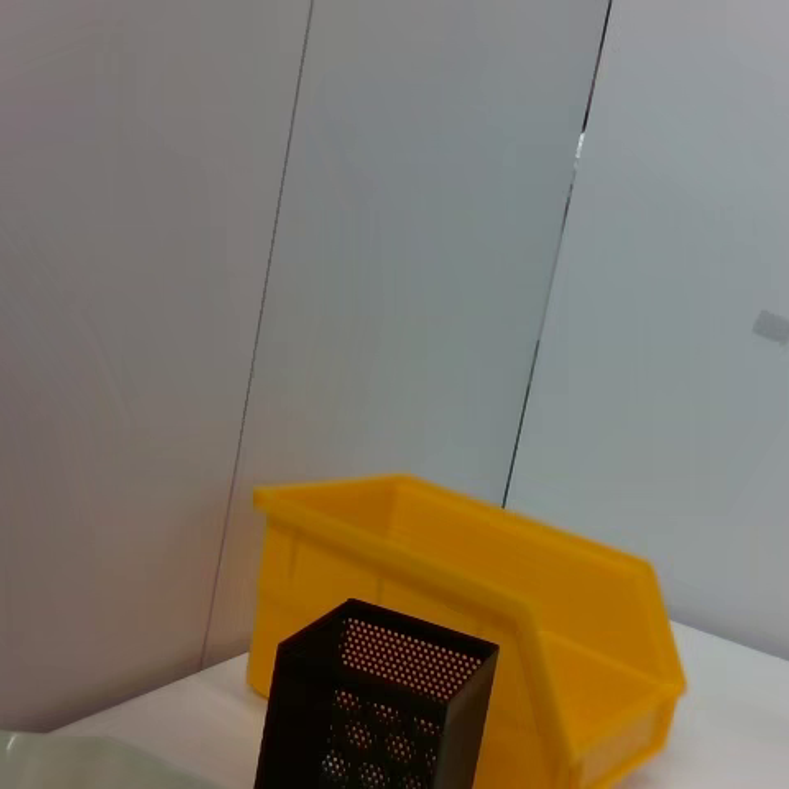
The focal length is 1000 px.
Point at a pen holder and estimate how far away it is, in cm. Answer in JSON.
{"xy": [370, 707], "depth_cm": 36.8}
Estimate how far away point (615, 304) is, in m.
0.910
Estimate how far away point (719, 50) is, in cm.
86.4
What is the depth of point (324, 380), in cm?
65.8
